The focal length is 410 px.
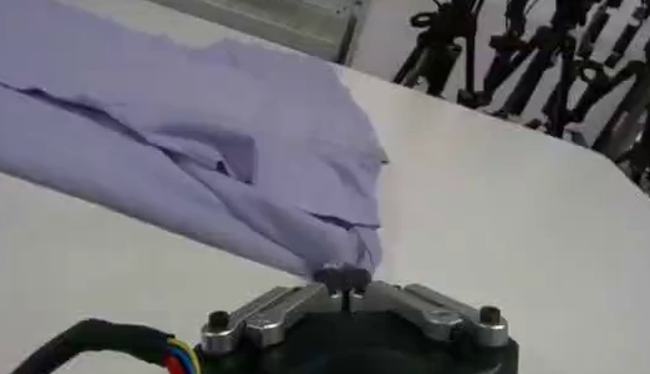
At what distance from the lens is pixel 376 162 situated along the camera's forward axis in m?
0.376

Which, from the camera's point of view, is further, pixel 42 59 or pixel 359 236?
pixel 42 59

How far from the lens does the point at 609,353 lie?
248mm

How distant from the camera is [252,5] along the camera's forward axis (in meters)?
1.072

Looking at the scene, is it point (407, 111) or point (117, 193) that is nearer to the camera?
point (117, 193)

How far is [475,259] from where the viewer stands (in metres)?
0.293

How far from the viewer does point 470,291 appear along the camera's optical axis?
262 mm

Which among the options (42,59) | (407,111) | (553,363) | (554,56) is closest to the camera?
(553,363)

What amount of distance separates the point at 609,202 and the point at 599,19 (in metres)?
0.876

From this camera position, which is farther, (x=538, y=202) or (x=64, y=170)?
(x=538, y=202)

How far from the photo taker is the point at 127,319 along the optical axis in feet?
0.603

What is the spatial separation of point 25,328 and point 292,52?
0.487 m

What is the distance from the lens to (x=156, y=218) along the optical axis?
0.243 m

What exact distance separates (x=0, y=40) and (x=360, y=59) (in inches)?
42.81

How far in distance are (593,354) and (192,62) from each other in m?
0.434

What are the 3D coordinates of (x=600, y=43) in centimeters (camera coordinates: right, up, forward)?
(82.4, 42.9, 120.9)

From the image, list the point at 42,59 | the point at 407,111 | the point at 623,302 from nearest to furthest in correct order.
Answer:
the point at 623,302 → the point at 42,59 → the point at 407,111

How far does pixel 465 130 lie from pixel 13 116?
464mm

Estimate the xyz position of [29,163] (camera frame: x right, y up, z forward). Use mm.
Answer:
(-177, 14, 248)

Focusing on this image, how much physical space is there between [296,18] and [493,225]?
91.8 centimetres

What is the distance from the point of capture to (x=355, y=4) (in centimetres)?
125.9

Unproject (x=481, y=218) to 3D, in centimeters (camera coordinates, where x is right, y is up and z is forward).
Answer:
(13.2, -2.7, 34.5)

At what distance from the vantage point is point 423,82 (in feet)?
3.442
